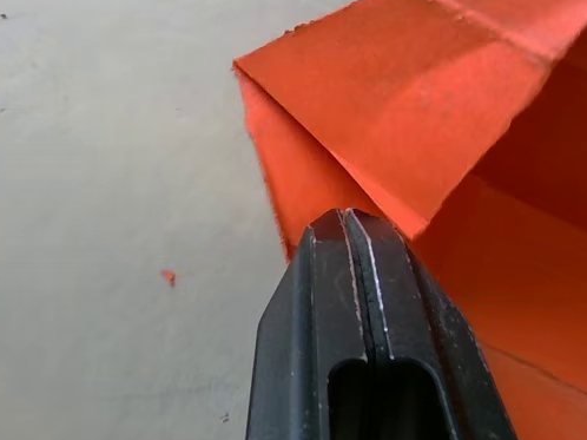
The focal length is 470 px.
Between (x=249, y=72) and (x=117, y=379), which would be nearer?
(x=117, y=379)

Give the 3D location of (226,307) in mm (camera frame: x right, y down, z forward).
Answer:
(-14, 18, 98)

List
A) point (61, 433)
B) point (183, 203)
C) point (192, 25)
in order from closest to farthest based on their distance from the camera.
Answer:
1. point (61, 433)
2. point (183, 203)
3. point (192, 25)

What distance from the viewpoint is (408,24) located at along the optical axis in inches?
4.16

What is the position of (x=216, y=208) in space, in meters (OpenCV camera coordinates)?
(-0.018, -0.003, 0.109)

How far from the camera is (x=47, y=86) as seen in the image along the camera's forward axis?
0.128 meters

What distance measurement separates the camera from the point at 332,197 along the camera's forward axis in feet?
0.337

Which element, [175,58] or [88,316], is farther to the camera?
[175,58]

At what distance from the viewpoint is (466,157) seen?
0.099 metres

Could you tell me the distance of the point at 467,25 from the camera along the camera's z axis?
97 mm

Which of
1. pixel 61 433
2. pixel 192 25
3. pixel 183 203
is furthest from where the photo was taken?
pixel 192 25

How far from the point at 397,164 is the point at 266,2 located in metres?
0.074

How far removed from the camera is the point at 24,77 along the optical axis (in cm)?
13.0

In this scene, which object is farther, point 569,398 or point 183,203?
point 183,203

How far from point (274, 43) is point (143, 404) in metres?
0.095

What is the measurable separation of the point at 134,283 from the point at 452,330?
67mm

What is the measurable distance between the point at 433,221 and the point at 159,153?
0.224 ft

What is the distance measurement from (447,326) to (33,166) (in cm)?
10.4

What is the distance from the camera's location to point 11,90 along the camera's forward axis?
0.128 metres

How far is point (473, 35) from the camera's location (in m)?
0.096

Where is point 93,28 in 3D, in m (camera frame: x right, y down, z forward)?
(-0.060, -0.058, 0.138)

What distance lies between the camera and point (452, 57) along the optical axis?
0.098m

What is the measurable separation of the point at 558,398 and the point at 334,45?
92 millimetres
